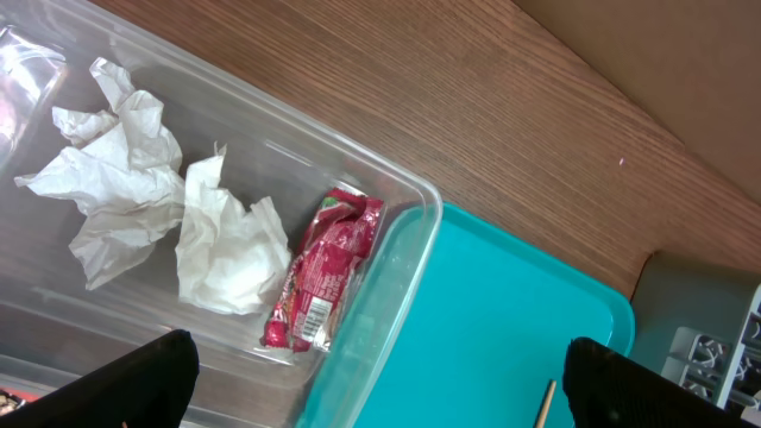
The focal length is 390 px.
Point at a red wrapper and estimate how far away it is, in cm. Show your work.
Location: (339, 237)
Endpoints: (291, 348), (358, 196)
Span in the image = sqrt((358 - 291)^2 + (348 - 196)^2) = 166 px
True span: about 12.6 cm
Distance = focal length * true span / span in the image = 390 * 12.6 / 166 = 29.6 cm
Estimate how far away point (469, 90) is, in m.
0.360
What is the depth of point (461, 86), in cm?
35.8
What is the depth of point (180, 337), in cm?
8.9
